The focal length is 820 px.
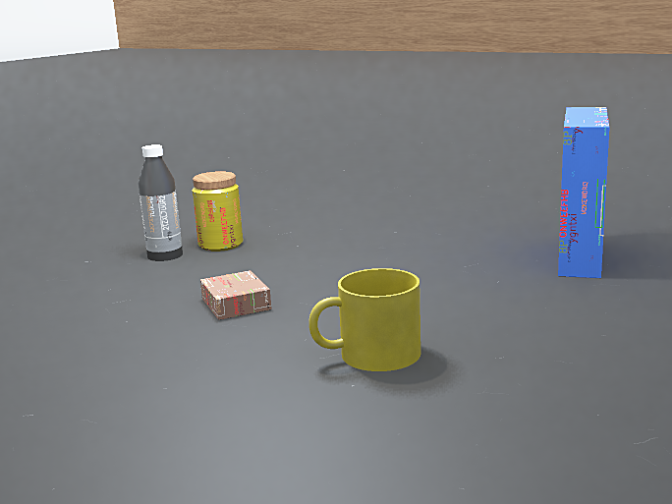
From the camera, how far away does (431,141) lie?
2.127 meters

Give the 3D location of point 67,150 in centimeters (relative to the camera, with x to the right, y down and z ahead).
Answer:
(-73.0, -27.5, 225.5)

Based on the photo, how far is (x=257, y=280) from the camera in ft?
3.628

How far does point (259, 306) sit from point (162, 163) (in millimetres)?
331

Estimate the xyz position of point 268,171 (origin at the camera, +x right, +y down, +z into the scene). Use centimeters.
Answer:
(-15.3, -18.4, 188.5)

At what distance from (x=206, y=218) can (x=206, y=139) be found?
3.481 ft

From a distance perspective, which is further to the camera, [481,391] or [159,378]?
[159,378]

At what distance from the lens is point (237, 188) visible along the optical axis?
132.5 centimetres

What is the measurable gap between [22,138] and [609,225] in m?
1.822

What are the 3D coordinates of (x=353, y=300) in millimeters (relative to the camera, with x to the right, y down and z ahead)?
(18, 51, 881)

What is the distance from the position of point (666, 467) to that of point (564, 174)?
1.627 ft

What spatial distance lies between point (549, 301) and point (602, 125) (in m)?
0.242

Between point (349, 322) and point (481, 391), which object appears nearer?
point (481, 391)

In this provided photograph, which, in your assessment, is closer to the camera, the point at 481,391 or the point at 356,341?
the point at 481,391

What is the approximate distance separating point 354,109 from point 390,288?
1843mm

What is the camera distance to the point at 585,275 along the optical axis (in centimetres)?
113.5

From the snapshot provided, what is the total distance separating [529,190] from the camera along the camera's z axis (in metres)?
1.609

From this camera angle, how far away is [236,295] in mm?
1057

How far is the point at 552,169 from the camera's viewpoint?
176.7cm

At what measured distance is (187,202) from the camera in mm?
1644

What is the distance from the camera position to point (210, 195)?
1297 mm
